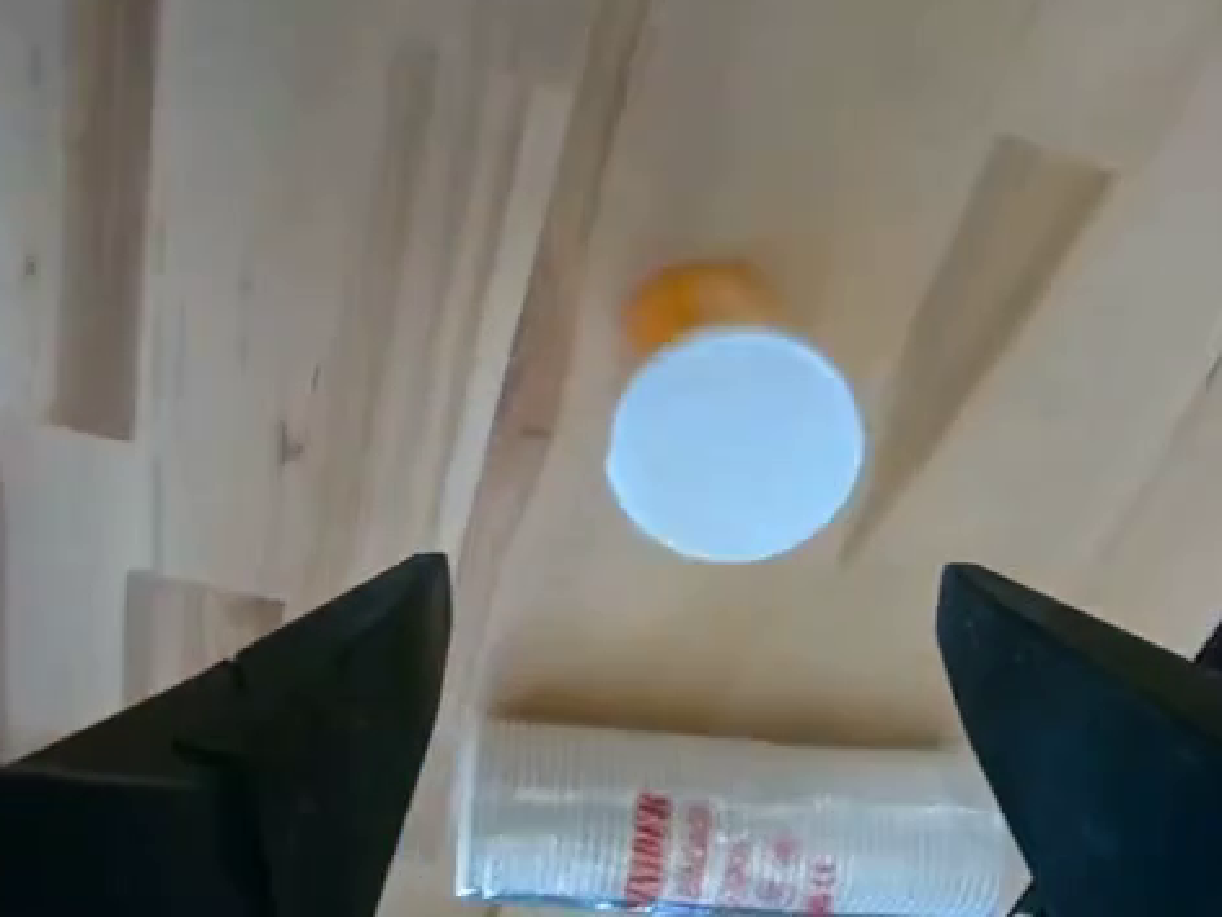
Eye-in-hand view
Would the amber bottle located at <733, 439> go between two walls 2.3 cm apart?

No.

camera to the amber bottle located at <733, 439> distance pls

14.9 cm.

